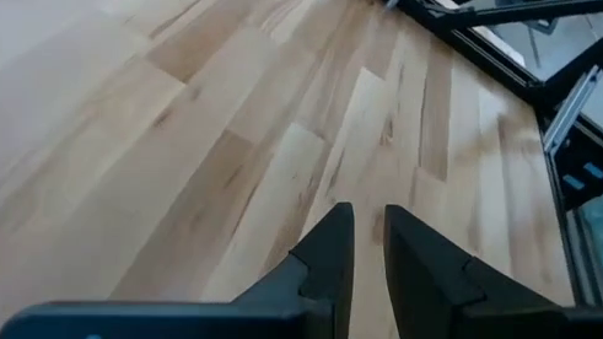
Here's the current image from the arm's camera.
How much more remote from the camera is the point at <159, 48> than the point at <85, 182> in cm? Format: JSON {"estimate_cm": 8.5}
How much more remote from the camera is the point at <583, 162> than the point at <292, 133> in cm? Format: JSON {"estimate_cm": 30.9}
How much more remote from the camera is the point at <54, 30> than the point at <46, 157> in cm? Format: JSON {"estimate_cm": 5.1}
